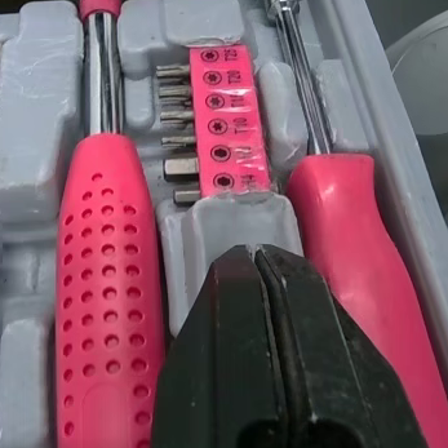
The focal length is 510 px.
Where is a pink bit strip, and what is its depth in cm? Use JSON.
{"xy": [227, 120], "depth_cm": 12.2}
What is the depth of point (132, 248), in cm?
10.5
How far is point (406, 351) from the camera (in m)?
0.09
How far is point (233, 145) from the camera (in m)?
0.12
